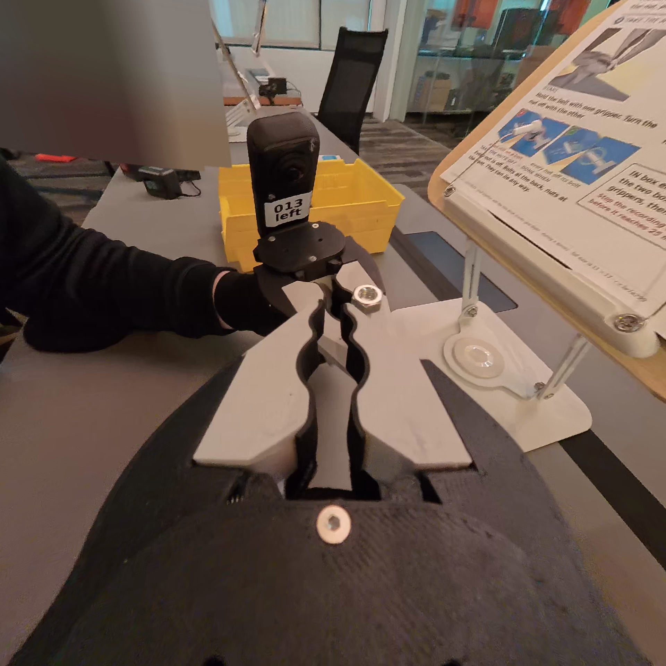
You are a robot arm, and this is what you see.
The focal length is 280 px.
Query: I wonder if the spot at <43, 230> is further away from the camera than the instruction sheet at <540, 198>.
A. No
B. Yes
Result: B.
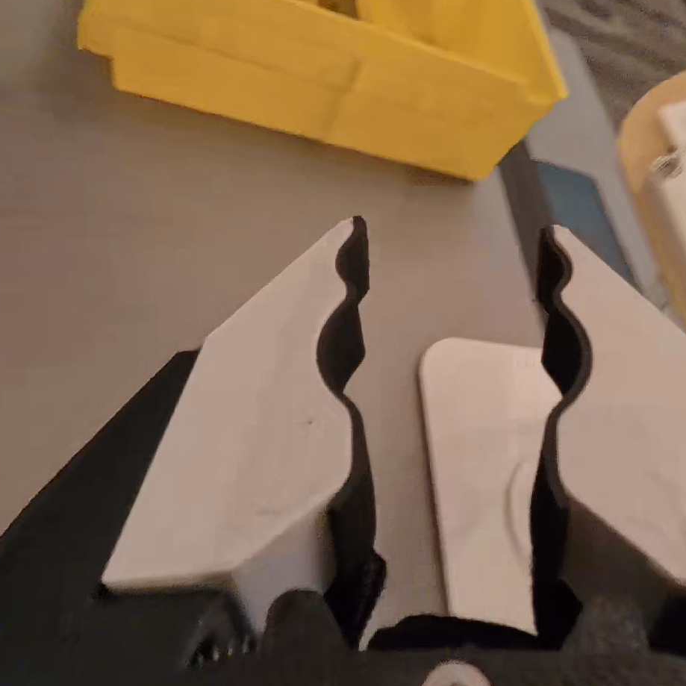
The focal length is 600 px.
Query: I wonder if the yellow divided bin at <311, 45> is further away from the camera than the spot at <560, 555>.
A. No
B. Yes
Result: B.
